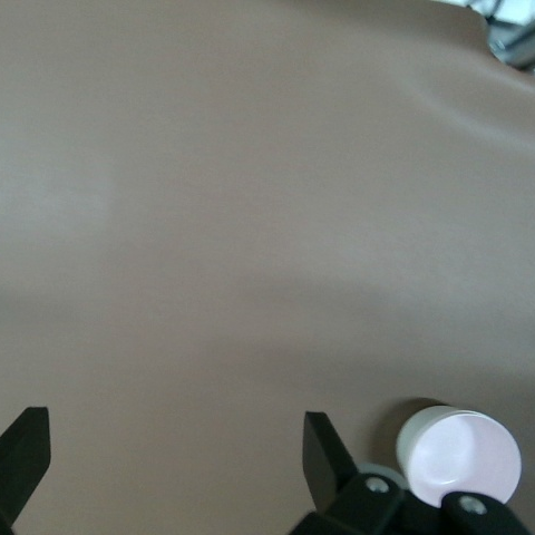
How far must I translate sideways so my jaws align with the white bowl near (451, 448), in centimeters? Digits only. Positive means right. 28.1
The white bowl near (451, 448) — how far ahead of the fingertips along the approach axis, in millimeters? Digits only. 292
